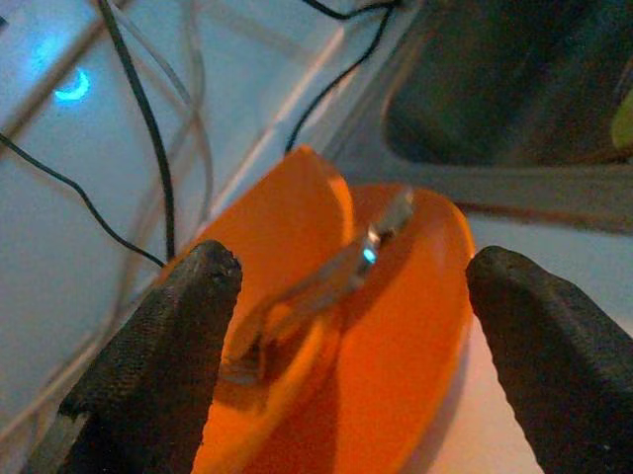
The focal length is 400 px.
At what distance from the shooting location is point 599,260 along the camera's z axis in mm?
150

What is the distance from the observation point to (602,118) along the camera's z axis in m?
0.379

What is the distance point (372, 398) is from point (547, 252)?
9.7cm

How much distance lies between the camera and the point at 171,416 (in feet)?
0.228

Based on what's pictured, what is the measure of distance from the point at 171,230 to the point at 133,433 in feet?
0.877

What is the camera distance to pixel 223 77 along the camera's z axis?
14.50 inches

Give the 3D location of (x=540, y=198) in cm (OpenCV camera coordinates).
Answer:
(10.3, -2.0, 18.3)

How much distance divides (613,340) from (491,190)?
0.156 metres

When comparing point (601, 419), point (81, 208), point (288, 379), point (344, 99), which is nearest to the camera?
point (601, 419)

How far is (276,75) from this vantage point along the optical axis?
397 mm

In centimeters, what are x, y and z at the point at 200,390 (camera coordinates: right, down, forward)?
(-2.4, 3.0, 8.0)

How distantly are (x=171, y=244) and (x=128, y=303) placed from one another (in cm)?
8.6

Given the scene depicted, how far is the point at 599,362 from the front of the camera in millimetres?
60

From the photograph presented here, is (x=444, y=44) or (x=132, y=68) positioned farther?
(x=444, y=44)

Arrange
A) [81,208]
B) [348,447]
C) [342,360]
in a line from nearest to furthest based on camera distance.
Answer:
[348,447] → [342,360] → [81,208]

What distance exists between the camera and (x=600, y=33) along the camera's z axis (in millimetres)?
424

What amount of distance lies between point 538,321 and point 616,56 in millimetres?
472

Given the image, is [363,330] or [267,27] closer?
[363,330]

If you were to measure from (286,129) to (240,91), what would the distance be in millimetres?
57

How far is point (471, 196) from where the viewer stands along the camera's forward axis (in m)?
0.213

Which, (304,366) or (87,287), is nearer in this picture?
(304,366)

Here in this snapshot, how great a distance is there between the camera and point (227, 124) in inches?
15.07

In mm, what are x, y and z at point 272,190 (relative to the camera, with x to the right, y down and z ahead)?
(-29, -33, 254)
